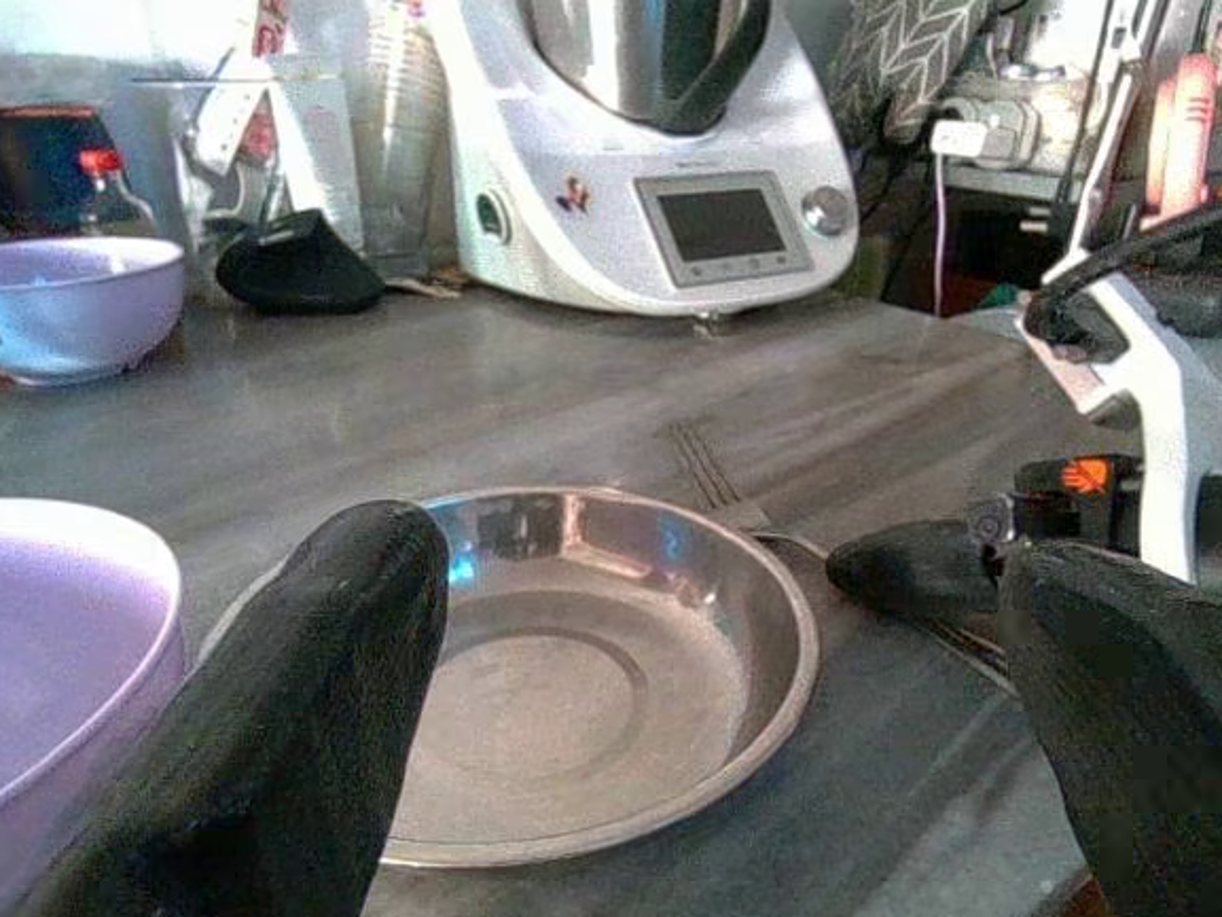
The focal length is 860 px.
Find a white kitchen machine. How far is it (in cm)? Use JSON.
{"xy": [651, 164], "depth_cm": 59.4}
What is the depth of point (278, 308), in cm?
60.5
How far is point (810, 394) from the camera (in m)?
0.48
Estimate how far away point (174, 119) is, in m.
0.59
